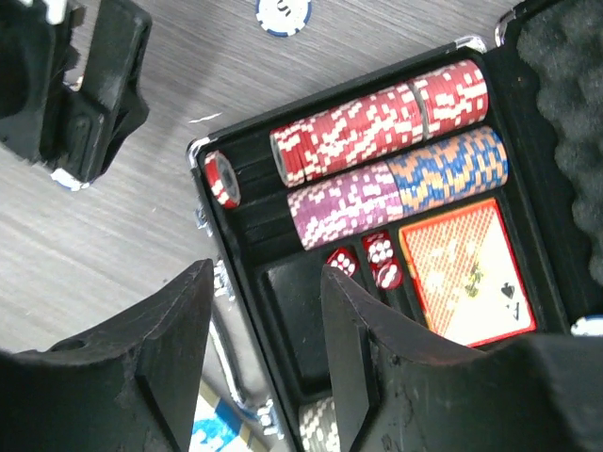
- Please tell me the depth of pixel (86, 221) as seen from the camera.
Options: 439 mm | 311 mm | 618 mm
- 311 mm
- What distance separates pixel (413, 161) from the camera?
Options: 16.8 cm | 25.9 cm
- 25.9 cm
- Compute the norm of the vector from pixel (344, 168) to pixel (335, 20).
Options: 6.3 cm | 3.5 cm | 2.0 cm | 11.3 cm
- 11.3 cm
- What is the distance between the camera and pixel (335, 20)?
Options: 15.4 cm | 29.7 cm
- 29.7 cm
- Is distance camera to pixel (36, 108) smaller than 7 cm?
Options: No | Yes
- No
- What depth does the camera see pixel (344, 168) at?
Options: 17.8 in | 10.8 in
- 10.8 in
